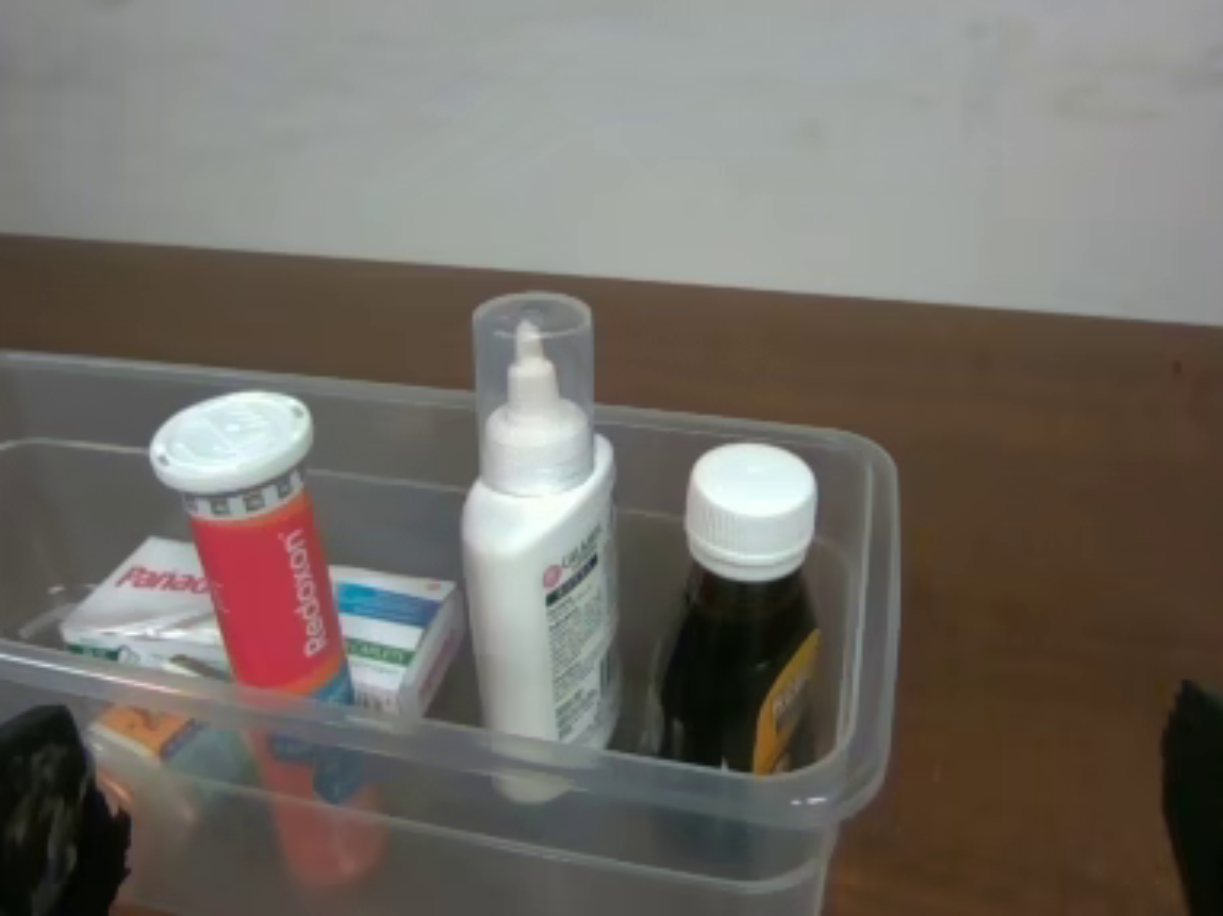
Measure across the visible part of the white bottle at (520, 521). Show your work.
Real size ≈ 4.0 cm
Edges: (465, 524), (612, 518)
Size in pixels = sqrt((612 - 465)^2 + (524 - 518)^2) = 147 px
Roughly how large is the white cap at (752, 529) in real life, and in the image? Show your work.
Real size ≈ 3.3 cm
Edges: (752, 445), (752, 579)
Size in pixels = 579 - 445 = 134 px
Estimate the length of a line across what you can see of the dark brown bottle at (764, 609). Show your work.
Real size ≈ 3.1 cm
Edges: (686, 603), (814, 613)
Size in pixels = sqrt((814 - 686)^2 + (613 - 603)^2) = 128 px
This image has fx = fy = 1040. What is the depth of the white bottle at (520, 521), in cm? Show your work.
Distance = focal length * real size / size in pixels = 1040 * 4.0 / 147 = 28.3 cm
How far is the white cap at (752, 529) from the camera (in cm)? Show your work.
Distance = focal length * real size / size in pixels = 1040 * 3.3 / 134 = 25.6 cm
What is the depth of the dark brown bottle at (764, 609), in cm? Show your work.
Distance = focal length * real size / size in pixels = 1040 * 3.1 / 128 = 25.2 cm
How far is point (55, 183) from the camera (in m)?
0.760
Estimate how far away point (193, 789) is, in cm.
24.1
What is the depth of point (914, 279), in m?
0.607
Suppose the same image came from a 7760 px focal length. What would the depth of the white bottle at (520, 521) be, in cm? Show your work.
Distance = focal length * real size / size in pixels = 7760 * 4.0 / 147 = 211.2 cm
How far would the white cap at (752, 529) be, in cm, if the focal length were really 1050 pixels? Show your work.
Distance = focal length * real size / size in pixels = 1050 * 3.3 / 134 = 25.9 cm
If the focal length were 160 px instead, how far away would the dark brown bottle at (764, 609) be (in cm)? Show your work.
Distance = focal length * real size / size in pixels = 160 * 3.1 / 128 = 3.9 cm
